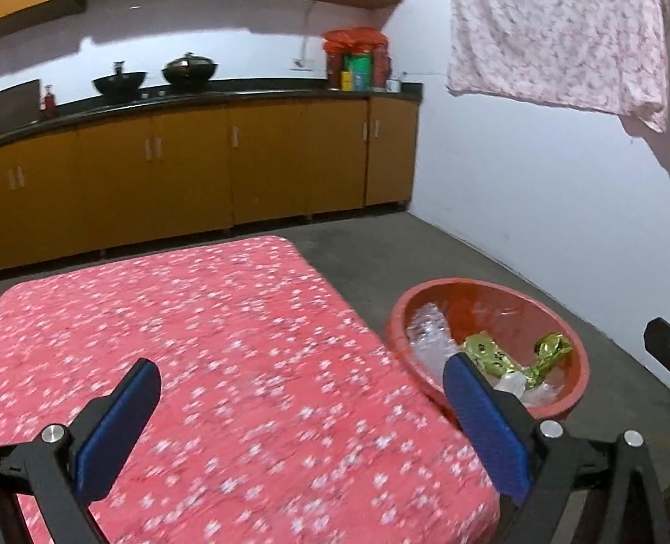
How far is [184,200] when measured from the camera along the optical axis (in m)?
1.566

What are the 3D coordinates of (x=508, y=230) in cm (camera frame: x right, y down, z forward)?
(87.0, -19.9, 154.8)

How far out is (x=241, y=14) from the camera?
1.657 m

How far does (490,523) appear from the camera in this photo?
0.202 m

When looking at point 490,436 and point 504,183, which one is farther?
point 504,183

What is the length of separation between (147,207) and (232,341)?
1.445 meters

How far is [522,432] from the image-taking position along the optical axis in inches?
2.75

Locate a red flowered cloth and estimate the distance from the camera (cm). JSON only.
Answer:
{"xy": [205, 345], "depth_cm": 35.6}

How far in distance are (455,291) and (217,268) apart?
0.370 m

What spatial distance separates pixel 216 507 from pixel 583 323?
1.545 meters

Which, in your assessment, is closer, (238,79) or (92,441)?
(92,441)

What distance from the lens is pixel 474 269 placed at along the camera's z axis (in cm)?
159.7

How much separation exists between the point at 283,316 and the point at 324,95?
1.567m

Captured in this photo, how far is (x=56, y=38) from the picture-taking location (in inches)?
45.83

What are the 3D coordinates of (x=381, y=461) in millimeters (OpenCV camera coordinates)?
(41, 153, 245)

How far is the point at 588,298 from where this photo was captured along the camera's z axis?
1.181 meters

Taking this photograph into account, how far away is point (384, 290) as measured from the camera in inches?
55.28

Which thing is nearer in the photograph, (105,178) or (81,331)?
(81,331)
